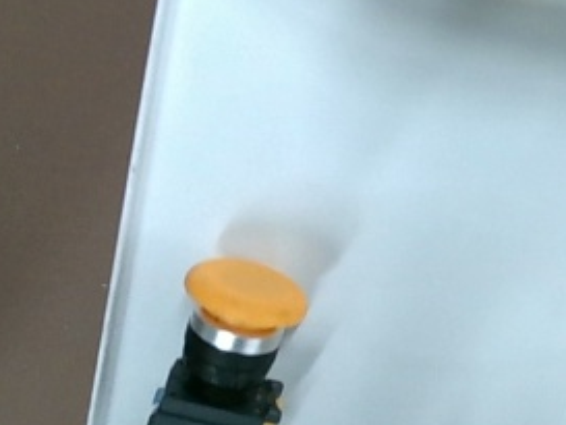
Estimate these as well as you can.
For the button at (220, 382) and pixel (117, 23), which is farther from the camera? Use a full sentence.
Comparing the button at (220, 382) with pixel (117, 23), the object at greater depth is pixel (117, 23).
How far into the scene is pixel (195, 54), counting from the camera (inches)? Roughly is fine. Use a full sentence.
The depth of pixel (195, 54) is 11 in.
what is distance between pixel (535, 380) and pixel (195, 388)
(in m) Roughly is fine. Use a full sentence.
Pixel (535, 380) and pixel (195, 388) are 0.12 m apart.
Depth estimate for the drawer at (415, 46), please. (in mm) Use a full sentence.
The camera is separated from the drawer at (415, 46) by 264 mm.
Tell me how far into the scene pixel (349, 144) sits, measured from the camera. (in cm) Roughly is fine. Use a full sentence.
Pixel (349, 144) lies at roughly 27 cm from the camera.
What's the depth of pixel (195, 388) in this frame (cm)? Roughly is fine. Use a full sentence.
From the lens, pixel (195, 388) is about 27 cm away.
